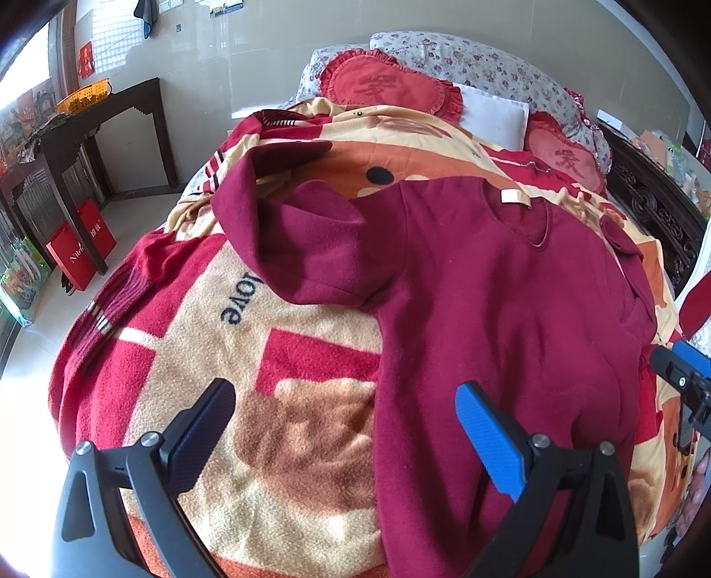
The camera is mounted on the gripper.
farther item, the spot at pixel (146,383) vs the spot at pixel (300,222)	the spot at pixel (300,222)
the spot at pixel (353,418) z distance from camera	173 mm
camera proximity the spot at pixel (198,143) vs the spot at pixel (240,84)	the spot at pixel (240,84)
the spot at pixel (185,243) depth	241 mm
